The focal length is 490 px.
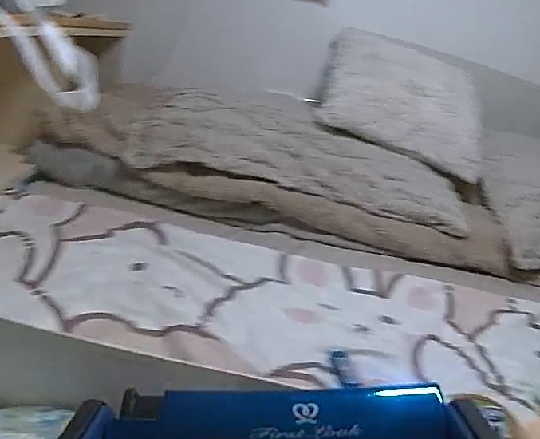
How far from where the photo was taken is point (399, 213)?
2.974 feet

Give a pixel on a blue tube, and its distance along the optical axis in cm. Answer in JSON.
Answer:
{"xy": [278, 433], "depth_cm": 10.0}

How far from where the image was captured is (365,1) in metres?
1.174

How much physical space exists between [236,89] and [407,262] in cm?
67.0

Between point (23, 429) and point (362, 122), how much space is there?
2.909 feet

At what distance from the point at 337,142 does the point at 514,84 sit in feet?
2.096

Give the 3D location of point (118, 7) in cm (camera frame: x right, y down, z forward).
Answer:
(-40.7, -58.6, 120.4)

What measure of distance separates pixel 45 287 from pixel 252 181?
0.429 meters

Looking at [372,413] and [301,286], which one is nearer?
[372,413]

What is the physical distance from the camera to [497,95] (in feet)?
4.042

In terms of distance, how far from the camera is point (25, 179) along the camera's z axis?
2.663 feet

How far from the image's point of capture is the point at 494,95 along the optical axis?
4.042 ft

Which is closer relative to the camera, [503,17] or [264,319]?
[264,319]

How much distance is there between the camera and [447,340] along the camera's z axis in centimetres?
63.4

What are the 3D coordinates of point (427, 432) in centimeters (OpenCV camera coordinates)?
(3.5, 4.7, 9.8)

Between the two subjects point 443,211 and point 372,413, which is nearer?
point 372,413

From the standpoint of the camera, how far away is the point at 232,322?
1.911ft

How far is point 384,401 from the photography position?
0.342ft
